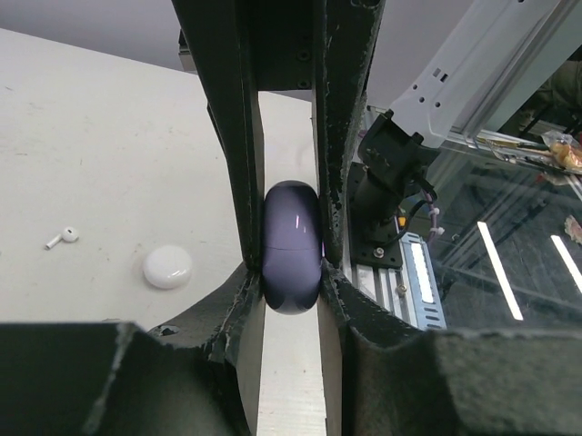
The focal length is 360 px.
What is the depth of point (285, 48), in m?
0.13
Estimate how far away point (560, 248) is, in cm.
58.0
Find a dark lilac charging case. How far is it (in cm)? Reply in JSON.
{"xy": [291, 240], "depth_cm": 11.3}
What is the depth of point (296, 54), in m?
0.14
